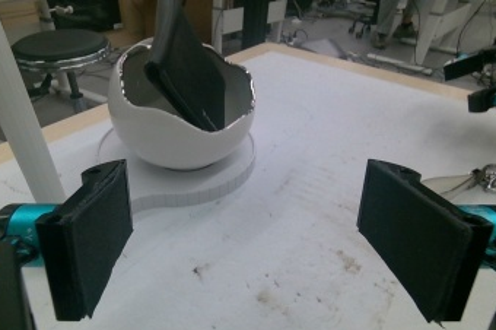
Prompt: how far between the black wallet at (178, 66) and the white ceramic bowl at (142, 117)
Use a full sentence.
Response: A straight line from the black wallet at (178, 66) to the white ceramic bowl at (142, 117) would be 0.05 metres long.

